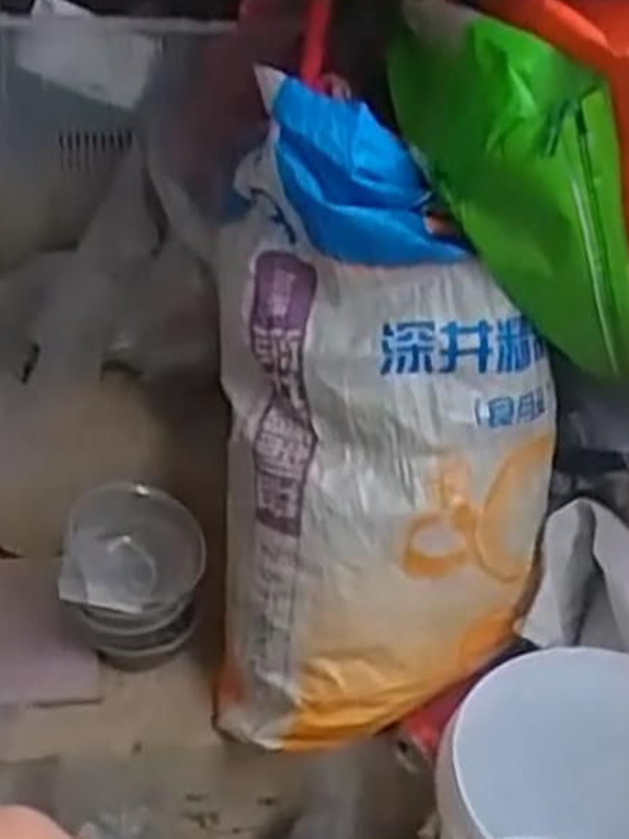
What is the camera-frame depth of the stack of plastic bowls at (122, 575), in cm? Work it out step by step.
Edges: (132, 482), (132, 669)
Physical size across the line of sight ≈ 17.3 cm
Size in the image = 669 - 482 = 187 px
Focal length ≈ 1100 px
Depth = focal length * physical size / size in the image = 1100 * 17.3 / 187 = 101.8 cm
